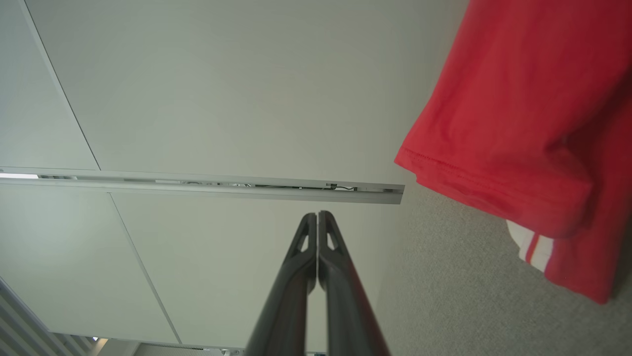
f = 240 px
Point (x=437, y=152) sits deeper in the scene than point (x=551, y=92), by 0.096 metres.
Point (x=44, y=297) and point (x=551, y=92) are 1.778 metres apart.
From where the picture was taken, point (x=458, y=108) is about 0.190 metres away.
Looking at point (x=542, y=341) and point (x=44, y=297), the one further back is point (x=44, y=297).
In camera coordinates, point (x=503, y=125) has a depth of 0.137 metres.
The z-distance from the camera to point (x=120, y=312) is 1.143 metres.
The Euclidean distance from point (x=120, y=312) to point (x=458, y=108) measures 1.553 metres.
